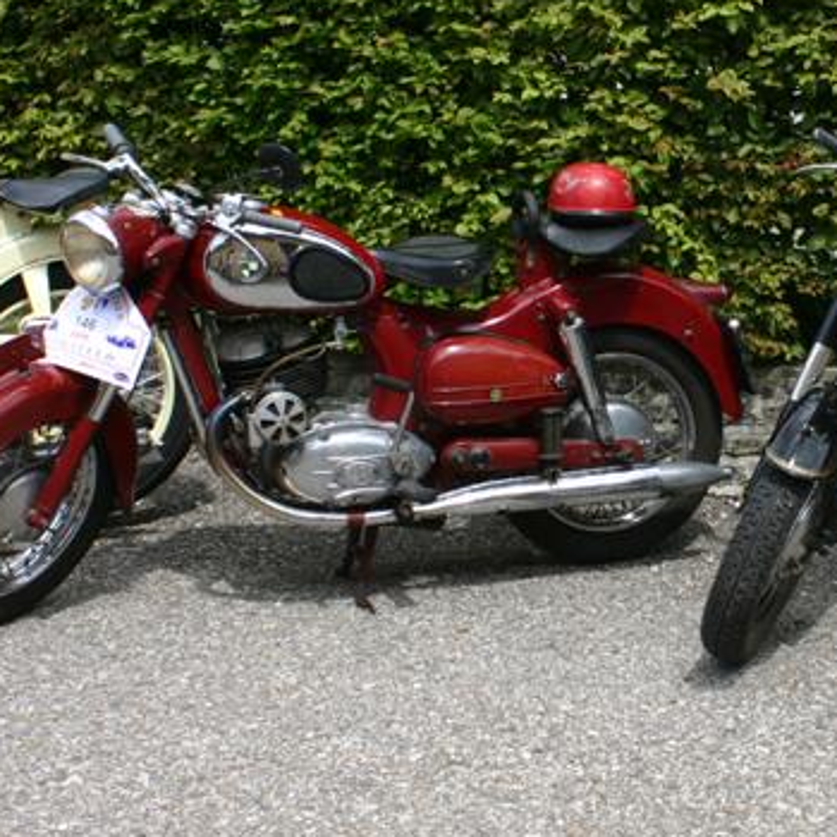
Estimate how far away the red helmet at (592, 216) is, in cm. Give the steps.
Edge pixels: (541, 221), (643, 221)
Physical size: about 28.9 cm
Size in pixels = 643 - 541 = 102 px
Focal length: about 1800 px
Depth = focal length * physical size / size in pixels = 1800 * 28.9 / 102 = 510.0 cm
